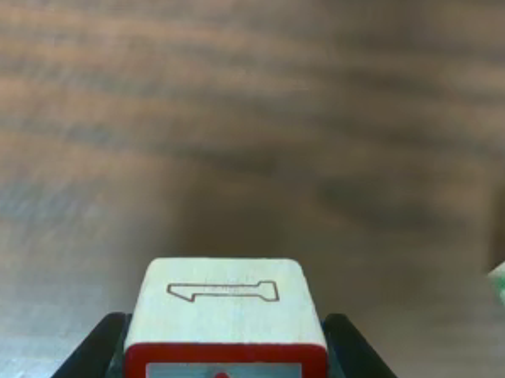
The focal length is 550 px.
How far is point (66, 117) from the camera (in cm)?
14.0
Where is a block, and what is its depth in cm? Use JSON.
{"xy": [226, 343], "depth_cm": 8.0}
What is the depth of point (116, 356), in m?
0.08
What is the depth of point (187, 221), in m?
0.14
